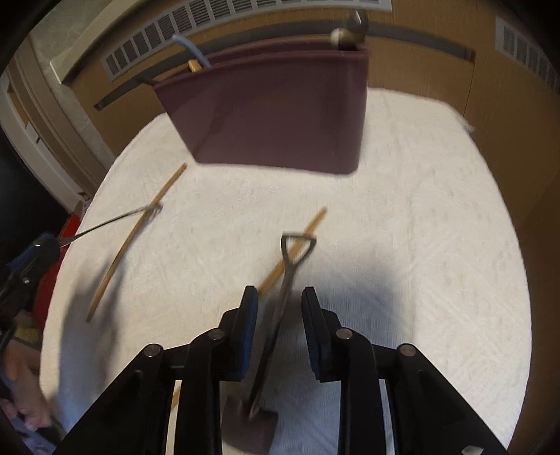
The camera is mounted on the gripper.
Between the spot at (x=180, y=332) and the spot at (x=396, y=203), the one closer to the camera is the spot at (x=180, y=332).
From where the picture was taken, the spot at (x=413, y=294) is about 11.3 cm away.
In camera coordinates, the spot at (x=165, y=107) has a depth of 15.7 cm.
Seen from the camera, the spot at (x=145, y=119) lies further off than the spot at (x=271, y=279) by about 27.2 cm.
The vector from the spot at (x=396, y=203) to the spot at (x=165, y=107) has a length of 22.1 cm.
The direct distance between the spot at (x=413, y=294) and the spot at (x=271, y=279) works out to 9.3 cm.
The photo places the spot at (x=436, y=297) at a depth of 10.8 cm.
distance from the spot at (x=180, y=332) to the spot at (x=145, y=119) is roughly 53.7 cm
